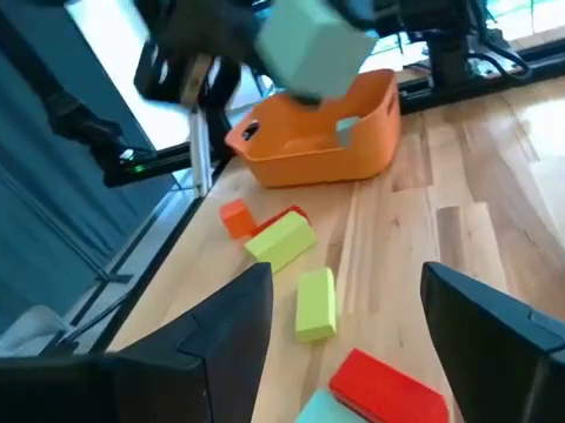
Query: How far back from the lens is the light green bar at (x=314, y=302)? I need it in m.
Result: approximately 0.299 m
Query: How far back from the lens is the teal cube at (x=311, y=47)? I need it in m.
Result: approximately 0.131 m
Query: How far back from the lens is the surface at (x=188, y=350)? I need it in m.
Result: approximately 0.062 m
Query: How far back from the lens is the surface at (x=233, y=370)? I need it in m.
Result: approximately 0.073 m
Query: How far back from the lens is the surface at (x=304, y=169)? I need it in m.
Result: approximately 0.452 m
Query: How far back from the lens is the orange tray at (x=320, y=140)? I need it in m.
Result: approximately 0.544 m
